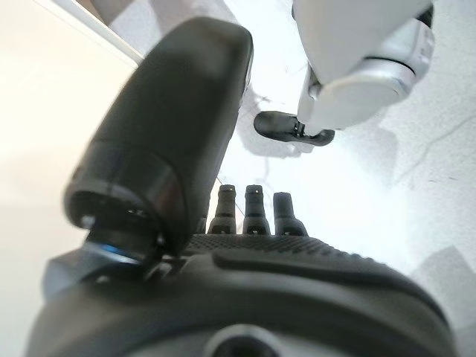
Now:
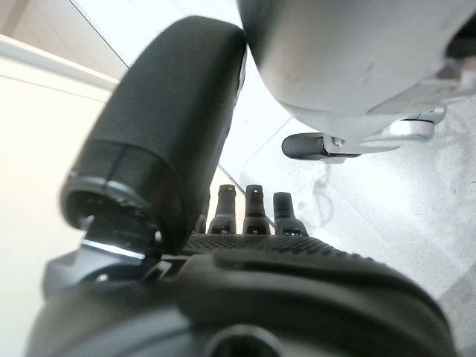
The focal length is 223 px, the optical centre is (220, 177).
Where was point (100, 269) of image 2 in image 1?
moved
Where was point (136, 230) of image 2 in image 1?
on the gripper
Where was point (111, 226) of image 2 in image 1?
on the gripper
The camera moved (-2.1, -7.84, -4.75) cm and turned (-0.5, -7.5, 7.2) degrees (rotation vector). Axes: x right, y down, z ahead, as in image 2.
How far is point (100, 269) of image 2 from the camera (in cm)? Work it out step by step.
Match in image 1: it moved, so can't triangulate
Depth by eye ≈ 5.2 cm
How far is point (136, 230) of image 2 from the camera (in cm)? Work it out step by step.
Match in image 1: it moves with the camera, so can't triangulate
Depth by eye ≈ 5.4 cm
